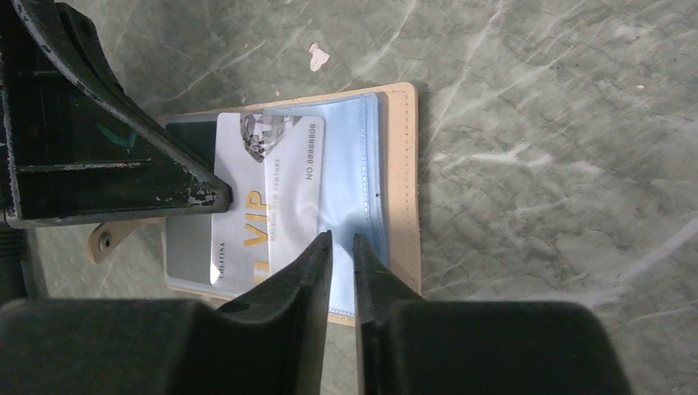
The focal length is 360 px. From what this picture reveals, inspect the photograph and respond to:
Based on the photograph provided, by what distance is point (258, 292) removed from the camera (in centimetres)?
8.5

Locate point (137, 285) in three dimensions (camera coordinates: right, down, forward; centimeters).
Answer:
(-14.7, 6.1, 23.9)

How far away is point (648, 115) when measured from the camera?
11.2cm

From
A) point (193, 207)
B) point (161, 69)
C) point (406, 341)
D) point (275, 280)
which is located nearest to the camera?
point (406, 341)

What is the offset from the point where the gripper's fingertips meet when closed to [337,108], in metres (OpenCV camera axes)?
(-0.002, -0.056, 0.003)

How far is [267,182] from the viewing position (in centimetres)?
16.7

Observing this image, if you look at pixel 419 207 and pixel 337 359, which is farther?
pixel 337 359

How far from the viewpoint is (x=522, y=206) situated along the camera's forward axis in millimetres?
130

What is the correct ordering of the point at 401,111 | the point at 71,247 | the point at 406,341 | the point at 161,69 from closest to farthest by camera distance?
the point at 406,341 → the point at 401,111 → the point at 161,69 → the point at 71,247

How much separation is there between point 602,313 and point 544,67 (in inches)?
3.43

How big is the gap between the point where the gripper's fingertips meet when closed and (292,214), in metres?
0.03

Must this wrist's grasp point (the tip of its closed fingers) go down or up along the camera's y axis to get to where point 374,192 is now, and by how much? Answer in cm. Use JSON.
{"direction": "up", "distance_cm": 2.0}

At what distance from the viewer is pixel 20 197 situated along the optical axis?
5.52 inches

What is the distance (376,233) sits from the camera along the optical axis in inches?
5.82

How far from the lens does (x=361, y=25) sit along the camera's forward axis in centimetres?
15.5

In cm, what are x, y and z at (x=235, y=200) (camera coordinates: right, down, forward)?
(-5.8, 0.2, 17.4)

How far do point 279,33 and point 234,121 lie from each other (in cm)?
4.9

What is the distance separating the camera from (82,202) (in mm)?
157

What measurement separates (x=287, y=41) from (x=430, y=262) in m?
0.12

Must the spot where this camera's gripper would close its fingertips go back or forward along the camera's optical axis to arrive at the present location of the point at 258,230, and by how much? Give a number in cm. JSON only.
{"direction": "forward", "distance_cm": 2.2}

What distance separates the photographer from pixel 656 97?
111 millimetres

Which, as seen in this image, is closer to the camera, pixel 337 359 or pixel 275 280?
pixel 275 280

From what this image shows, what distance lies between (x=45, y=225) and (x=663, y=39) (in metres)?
0.24

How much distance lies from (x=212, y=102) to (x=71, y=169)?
0.07 metres

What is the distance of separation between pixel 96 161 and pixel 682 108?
0.723 ft

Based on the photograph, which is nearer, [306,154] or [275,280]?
[275,280]

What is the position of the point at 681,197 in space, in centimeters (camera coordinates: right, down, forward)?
(10.1, 0.1, 10.9)
